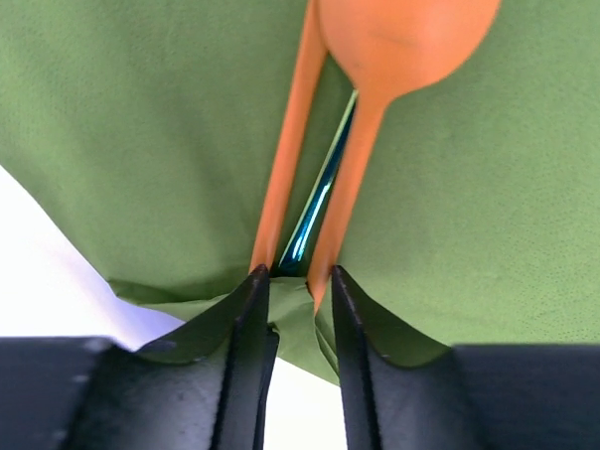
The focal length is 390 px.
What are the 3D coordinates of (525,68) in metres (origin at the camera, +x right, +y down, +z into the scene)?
(0.063, -0.044, 0.106)

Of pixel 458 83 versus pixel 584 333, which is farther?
pixel 584 333

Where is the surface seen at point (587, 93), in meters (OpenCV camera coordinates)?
(0.083, -0.038, 0.109)

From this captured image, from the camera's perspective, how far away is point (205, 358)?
64mm

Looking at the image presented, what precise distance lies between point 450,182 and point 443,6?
56 millimetres

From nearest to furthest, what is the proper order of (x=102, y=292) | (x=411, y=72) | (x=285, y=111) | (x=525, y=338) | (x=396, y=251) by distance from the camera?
(x=411, y=72)
(x=285, y=111)
(x=396, y=251)
(x=525, y=338)
(x=102, y=292)

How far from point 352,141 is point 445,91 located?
0.100 ft

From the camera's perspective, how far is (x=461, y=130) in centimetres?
11.8

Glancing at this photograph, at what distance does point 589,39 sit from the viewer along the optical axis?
0.101m

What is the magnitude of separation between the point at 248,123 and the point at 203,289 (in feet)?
0.261

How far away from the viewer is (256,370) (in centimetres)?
10.3

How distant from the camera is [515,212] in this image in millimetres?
132

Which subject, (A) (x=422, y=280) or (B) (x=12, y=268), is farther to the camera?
(B) (x=12, y=268)

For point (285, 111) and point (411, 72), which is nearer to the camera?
point (411, 72)

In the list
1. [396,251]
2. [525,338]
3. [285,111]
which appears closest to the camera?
[285,111]

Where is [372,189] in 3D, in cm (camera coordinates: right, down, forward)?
(2.5, -1.2, 13.2)

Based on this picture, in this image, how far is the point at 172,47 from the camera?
0.116m

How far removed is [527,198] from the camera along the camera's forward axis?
0.423 feet

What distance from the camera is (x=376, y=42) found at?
0.097 meters

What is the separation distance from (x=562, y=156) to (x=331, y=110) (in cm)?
7.5

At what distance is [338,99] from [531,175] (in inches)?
2.68

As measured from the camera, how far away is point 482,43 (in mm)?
105
